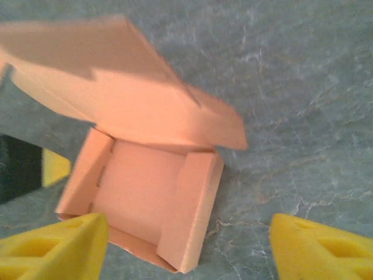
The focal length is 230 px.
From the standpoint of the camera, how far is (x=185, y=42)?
31.6cm

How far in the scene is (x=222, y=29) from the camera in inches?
11.88

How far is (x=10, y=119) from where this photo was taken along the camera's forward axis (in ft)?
1.289

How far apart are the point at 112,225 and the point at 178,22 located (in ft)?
0.951

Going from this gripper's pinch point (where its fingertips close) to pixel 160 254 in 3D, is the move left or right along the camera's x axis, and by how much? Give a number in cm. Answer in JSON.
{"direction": "left", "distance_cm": 2.5}

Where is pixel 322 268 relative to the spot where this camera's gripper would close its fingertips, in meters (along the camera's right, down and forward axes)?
(0.035, -0.001, -0.034)

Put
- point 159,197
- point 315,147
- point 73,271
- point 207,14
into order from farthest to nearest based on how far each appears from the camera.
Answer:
point 207,14
point 159,197
point 315,147
point 73,271

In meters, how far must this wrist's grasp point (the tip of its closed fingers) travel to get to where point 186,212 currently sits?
0.106

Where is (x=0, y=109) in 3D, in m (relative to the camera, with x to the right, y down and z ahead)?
(-0.346, -0.052, 0.414)

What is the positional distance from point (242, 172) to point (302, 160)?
0.056 metres

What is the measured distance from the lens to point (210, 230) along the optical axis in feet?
0.716

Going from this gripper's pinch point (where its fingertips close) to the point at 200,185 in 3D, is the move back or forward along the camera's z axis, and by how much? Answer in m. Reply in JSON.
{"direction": "forward", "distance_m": 0.103}

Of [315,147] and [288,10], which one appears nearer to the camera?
[315,147]

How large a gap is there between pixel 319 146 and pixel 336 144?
14 mm

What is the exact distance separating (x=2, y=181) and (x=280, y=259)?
20.2 cm

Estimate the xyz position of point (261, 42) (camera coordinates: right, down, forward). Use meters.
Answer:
(0.088, -0.115, 0.273)

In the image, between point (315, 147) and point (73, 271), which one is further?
point (315, 147)

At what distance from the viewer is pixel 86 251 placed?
0.249 feet

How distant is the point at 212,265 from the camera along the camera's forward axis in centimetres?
20.7

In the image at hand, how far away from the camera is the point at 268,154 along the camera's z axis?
22.5 centimetres

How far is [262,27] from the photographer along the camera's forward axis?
281mm

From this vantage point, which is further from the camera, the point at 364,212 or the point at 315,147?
the point at 315,147

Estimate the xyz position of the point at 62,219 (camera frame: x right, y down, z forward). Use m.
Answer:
(-0.133, 0.085, 0.238)

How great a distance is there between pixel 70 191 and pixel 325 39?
1.065ft

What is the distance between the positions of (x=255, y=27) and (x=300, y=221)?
26.7 centimetres

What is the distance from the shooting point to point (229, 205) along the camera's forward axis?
220mm

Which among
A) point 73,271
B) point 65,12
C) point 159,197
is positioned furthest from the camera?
point 65,12
